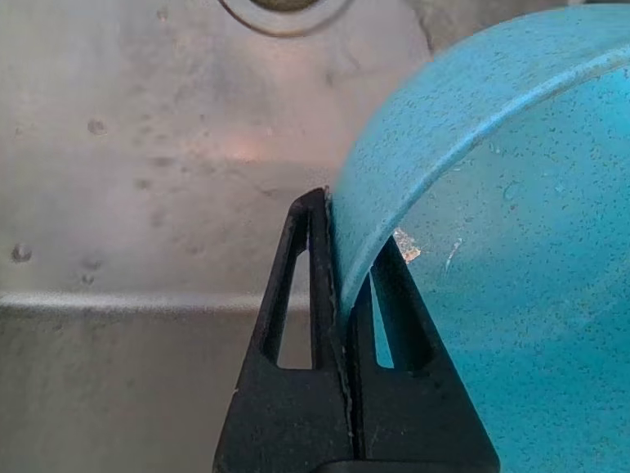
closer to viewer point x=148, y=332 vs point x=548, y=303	point x=548, y=303
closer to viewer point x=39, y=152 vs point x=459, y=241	point x=459, y=241
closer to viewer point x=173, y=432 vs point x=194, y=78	point x=173, y=432
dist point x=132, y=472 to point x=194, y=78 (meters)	0.251
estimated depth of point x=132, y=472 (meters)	0.264
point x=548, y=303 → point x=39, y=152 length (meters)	0.326
